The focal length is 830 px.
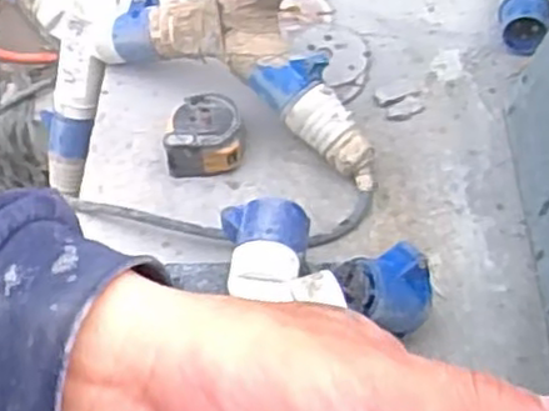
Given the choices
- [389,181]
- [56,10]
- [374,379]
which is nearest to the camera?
[374,379]

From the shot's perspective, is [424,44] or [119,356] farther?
[424,44]

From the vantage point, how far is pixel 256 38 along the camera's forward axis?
0.700 m

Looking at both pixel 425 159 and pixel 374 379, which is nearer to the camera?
pixel 374 379

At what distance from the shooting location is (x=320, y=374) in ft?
0.698

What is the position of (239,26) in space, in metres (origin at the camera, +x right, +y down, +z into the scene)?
(-0.030, -0.153, 0.703)

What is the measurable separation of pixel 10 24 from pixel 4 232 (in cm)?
182.2

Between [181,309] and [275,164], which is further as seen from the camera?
[275,164]

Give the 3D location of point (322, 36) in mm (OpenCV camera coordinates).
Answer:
(46, -166, 812)

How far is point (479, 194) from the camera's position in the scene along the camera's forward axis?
70.2 cm

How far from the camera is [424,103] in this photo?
2.527 feet

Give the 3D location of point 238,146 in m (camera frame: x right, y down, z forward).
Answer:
(-0.031, -0.050, 0.708)

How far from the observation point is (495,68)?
78.6 centimetres

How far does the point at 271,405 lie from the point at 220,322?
0.026m

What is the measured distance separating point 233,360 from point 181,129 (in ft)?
1.717

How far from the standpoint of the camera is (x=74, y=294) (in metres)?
0.225

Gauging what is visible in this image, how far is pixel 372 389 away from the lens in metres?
0.213

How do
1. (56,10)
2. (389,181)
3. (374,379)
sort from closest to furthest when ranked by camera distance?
(374,379)
(389,181)
(56,10)

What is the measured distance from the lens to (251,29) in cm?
69.9

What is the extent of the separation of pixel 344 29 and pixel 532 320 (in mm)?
352

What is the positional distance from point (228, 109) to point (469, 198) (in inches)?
8.59

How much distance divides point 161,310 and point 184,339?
0.011 metres

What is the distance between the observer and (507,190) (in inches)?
27.65
